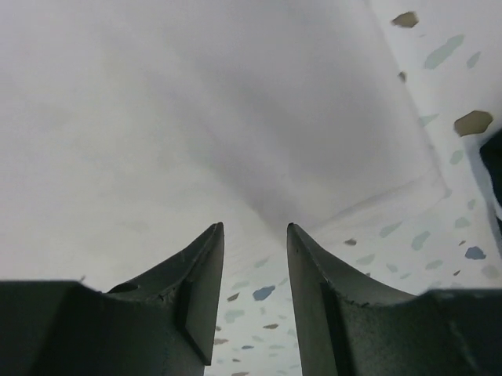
[request] How far does the white cloth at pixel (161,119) sit from the gripper fingertips? Tell me briefly.
[reply] 69 mm away.
